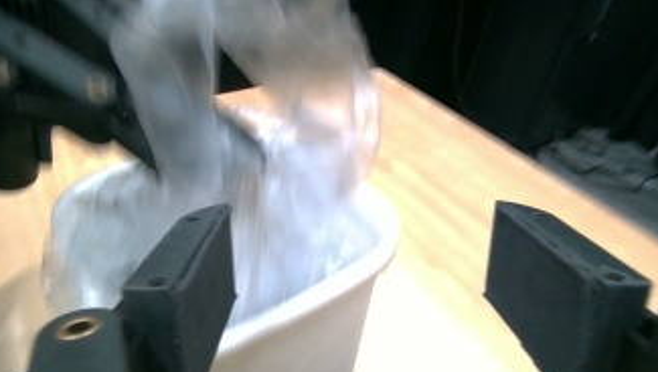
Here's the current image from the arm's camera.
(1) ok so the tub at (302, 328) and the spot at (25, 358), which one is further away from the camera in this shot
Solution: The spot at (25, 358)
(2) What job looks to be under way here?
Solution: A clear plastic liner is being handled at a white bin.
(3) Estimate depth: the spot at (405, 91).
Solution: 682 mm
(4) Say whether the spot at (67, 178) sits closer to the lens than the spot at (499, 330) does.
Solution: No
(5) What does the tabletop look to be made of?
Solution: Light-coloured wood
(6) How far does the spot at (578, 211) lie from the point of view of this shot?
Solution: 492 mm
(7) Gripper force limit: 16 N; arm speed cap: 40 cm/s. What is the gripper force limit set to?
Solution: 16 N
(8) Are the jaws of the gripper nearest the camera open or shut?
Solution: They are open, with a wide gap between them.
